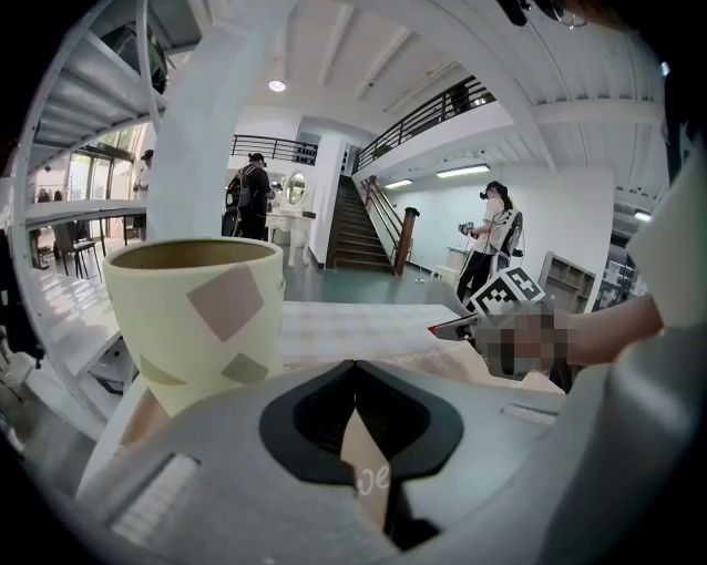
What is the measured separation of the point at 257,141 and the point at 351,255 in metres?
5.037

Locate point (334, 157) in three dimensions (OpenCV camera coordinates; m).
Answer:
(-0.304, -1.968, 2.274)

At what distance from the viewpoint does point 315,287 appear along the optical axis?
2.065m

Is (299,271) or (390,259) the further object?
(390,259)

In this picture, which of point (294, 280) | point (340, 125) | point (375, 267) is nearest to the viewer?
point (294, 280)

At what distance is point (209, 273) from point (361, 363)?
107 mm

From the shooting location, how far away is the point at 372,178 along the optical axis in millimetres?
4411

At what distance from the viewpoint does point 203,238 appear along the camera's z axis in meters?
0.186

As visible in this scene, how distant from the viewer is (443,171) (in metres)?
2.869

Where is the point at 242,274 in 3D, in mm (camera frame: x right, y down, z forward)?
(-75, -5, 101)

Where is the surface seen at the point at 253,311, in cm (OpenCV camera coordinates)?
(-7.7, 2.3, 11.8)

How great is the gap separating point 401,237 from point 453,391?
3.370 meters

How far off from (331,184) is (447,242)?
8.856 ft

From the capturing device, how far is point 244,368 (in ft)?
0.387

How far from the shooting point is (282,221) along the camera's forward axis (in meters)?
2.404

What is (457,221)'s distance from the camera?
123.38 inches

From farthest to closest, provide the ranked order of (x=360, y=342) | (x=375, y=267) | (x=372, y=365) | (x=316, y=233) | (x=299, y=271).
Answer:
(x=375, y=267) > (x=316, y=233) > (x=299, y=271) > (x=360, y=342) > (x=372, y=365)

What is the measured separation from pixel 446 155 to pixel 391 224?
184.8 cm

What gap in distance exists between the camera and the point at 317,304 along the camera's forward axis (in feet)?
1.524

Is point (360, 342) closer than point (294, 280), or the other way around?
point (360, 342)

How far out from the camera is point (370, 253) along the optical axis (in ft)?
11.718

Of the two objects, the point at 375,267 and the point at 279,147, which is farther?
the point at 279,147

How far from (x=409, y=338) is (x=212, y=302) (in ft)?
1.273
